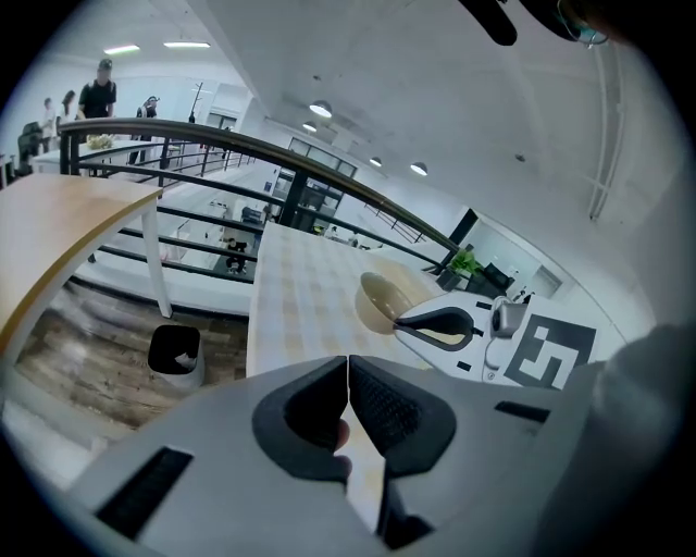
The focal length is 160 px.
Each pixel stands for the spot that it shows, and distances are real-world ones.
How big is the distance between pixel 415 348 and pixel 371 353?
0.549 feet

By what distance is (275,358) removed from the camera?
219 mm

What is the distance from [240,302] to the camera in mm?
1051

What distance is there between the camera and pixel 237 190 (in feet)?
2.054

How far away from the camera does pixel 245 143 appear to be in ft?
1.623

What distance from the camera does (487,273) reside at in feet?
5.110

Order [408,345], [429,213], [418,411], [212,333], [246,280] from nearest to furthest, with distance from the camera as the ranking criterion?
[418,411]
[408,345]
[212,333]
[246,280]
[429,213]

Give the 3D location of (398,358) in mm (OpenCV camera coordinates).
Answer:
(114, 182, 333)

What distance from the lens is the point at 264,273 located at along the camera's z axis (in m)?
0.346

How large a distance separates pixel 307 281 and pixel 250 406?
1.178 feet

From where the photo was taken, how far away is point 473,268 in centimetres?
79.0

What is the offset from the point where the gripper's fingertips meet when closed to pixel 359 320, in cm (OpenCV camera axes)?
(2.1, 5.0, 26.7)

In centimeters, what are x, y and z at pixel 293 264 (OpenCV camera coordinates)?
(-14.4, -3.1, 42.5)

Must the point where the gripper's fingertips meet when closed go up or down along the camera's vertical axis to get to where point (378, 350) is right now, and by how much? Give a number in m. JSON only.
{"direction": "down", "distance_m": 0.104}

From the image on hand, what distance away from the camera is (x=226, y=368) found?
0.750m

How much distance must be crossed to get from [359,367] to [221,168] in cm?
486.0

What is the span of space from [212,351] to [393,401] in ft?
3.776

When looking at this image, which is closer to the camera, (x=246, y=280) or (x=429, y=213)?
(x=246, y=280)

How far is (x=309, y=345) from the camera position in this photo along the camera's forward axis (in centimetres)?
26.5

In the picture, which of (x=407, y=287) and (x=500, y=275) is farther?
(x=500, y=275)

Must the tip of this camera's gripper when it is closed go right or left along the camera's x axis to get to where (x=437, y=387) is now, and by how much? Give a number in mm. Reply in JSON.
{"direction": "right", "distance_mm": 34}

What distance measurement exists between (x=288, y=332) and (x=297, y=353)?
0.132 feet

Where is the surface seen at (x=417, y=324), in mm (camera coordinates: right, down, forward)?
(84, 58, 185)

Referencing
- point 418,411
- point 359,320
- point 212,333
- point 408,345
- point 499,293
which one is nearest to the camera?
point 418,411

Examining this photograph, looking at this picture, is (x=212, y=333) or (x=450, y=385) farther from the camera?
(x=212, y=333)

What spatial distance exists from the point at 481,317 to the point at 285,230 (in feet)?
1.963

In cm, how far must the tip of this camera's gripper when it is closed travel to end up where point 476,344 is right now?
11.5
